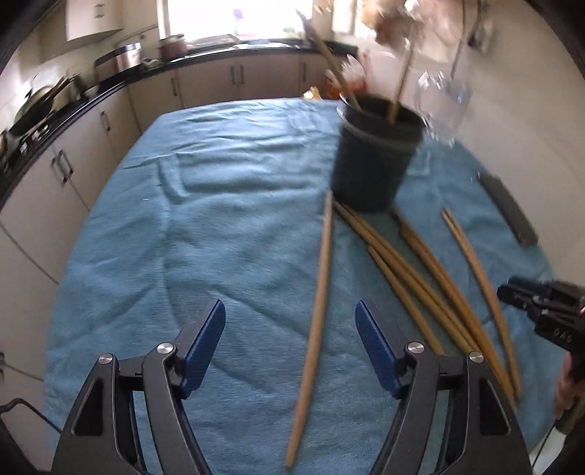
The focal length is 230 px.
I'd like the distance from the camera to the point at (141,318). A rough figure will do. Approx. 141 millimeters.
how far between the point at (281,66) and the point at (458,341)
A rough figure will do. Approx. 1430 millimeters.
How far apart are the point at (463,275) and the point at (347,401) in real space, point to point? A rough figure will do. Approx. 167 millimeters.
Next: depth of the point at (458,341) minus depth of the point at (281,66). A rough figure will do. Approx. -876 millimeters.
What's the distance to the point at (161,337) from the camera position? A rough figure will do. Approx. 135 millimeters.
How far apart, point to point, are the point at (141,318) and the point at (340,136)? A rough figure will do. Approx. 230 millimeters.
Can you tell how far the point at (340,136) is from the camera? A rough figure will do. Approx. 186 millimeters.
